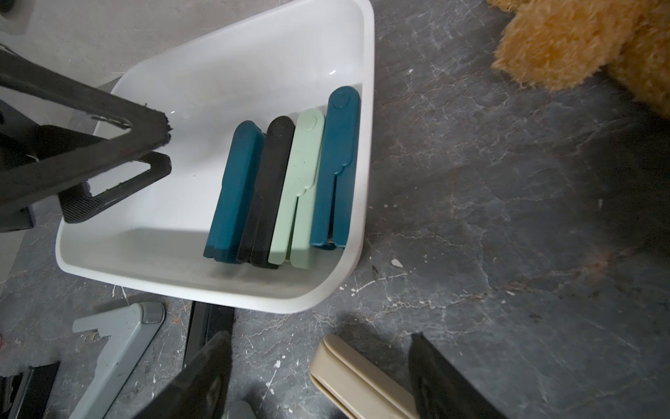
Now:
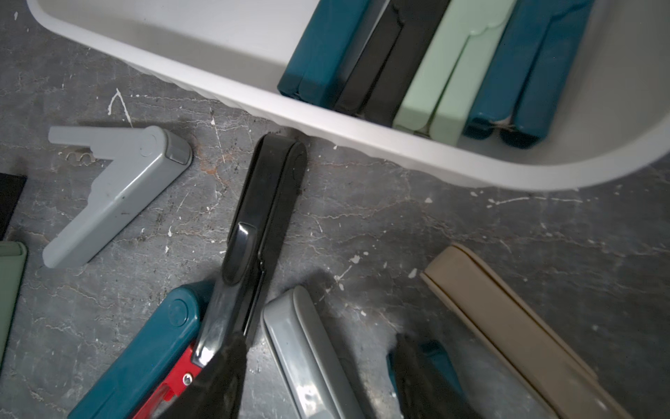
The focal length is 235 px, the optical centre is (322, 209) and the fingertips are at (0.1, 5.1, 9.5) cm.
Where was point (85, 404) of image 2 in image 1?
out of view
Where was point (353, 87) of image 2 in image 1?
[243, 245]
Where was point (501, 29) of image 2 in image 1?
[314, 188]
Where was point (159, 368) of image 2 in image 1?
out of view
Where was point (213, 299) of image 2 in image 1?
out of view
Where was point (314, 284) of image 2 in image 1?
[253, 395]
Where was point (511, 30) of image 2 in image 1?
[318, 187]
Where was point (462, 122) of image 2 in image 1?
[307, 250]
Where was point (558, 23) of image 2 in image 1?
[340, 177]
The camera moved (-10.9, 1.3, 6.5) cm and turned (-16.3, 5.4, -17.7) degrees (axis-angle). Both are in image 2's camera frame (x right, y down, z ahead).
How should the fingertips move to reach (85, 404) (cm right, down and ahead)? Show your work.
Same point in image 1: out of view, so can't triangulate
Estimated depth ≈ 16.3 cm
Right of the camera ≈ -16.5 cm
Down from the camera ≈ 12.7 cm
Offset = (right, down, depth) - fingertips = (-16.5, 12.7, 16.3) - (0.1, 5.1, 9.5) = (-16.6, 7.6, 6.8) cm
Would the fingertips close on that exact spot? no
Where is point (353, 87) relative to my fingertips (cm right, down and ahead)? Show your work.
Same point in image 1: (243, 245)
Lens distortion: small
Corrected for the turn = (243, 245) rotated by (16.3, -5.4, 17.7) degrees = (219, 148)
Shift in x = 219 - 353 = -134 px
Pixels from centre = 219 - 322 = -103 px
Depth = (focal length · move right - pixels from centre · move ahead) / shift = (235 · (-10.9) - (-103) · 6.5) / (-134) = (-2561.5 - (-669.5)) / (-134) = -1892 / (-134) = 14.1 cm
Right of the camera ≈ 1.8 cm
Down from the camera ≈ -6.8 cm
Offset = (right, down, depth) - fingertips = (1.8, -6.8, 14.1) - (0.1, 5.1, 9.5) = (1.7, -11.9, 4.6) cm
Would the fingertips close on that exact spot? no
